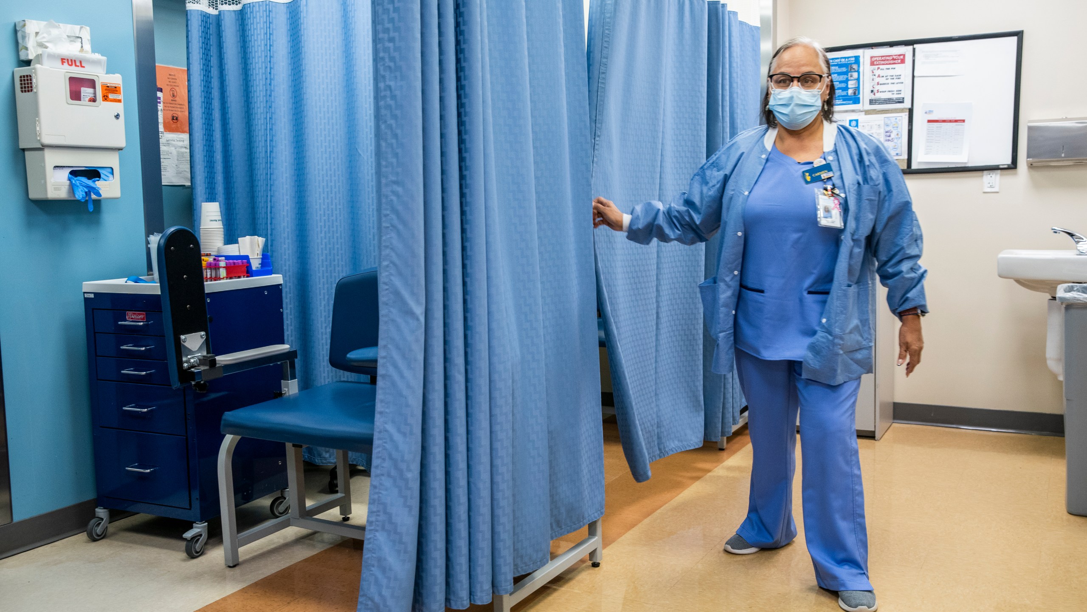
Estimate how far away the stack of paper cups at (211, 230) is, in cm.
285.2
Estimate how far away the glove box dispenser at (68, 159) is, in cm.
258.0
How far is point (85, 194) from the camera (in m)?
2.660
